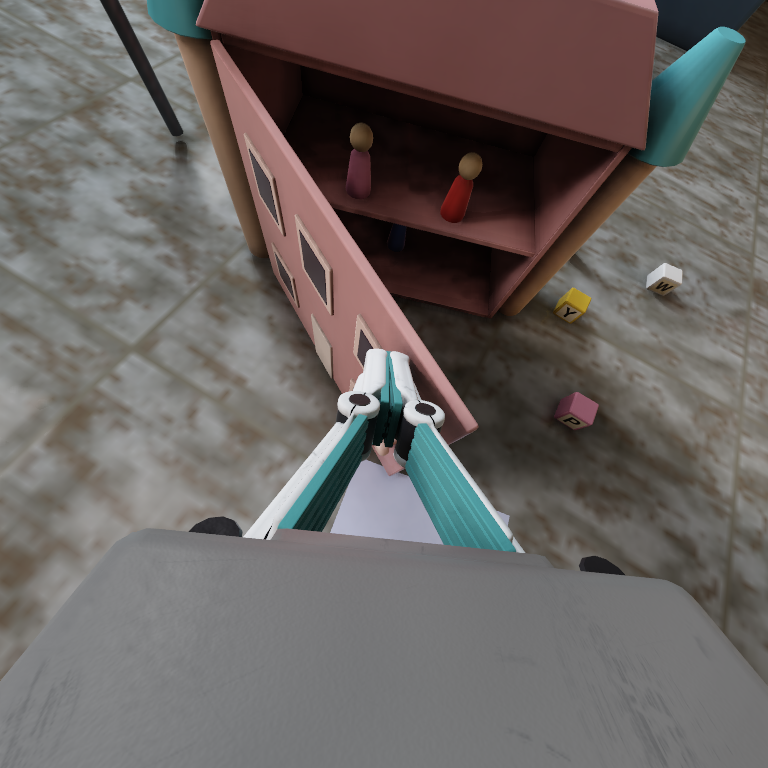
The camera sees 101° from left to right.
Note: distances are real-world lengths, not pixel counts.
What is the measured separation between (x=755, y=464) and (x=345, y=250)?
0.702 meters

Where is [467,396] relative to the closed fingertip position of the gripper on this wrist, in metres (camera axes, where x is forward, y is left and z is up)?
(0.288, -0.122, -0.020)

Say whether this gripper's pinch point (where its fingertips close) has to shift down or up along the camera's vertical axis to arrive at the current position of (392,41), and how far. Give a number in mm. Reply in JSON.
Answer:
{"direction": "up", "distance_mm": 250}

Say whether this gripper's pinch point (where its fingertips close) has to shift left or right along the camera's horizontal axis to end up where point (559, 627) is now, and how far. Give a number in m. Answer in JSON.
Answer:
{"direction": "right", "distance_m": 0.025}

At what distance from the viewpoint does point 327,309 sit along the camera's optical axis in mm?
281

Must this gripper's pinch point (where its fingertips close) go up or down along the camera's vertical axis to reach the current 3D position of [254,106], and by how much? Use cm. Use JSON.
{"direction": "up", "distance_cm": 19.6}

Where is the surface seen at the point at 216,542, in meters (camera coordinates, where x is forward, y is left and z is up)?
(0.047, 0.025, -0.024)

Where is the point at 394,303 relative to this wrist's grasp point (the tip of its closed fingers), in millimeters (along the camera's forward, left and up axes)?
(6, -5, 44)

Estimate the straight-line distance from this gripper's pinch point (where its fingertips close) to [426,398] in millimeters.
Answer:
28

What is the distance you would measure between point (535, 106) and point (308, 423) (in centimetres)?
38.9

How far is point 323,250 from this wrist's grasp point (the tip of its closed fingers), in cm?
11.8

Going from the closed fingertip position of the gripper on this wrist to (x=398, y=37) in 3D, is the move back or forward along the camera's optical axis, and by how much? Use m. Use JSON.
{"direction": "forward", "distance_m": 0.055}

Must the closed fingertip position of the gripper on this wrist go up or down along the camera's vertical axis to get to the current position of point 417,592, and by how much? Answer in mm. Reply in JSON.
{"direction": "down", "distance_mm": 32}

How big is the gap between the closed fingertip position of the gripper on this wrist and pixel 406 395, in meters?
0.038

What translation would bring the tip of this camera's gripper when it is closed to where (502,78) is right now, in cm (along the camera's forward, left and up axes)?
(6.6, -9.0, 23.1)

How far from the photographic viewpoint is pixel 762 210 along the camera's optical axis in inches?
29.19

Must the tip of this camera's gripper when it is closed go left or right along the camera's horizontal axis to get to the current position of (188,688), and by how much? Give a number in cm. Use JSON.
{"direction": "left", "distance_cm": 2.1}

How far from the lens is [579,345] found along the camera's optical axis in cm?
52.3

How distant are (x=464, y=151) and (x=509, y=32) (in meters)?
0.243

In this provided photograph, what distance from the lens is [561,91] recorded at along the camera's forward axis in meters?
0.239
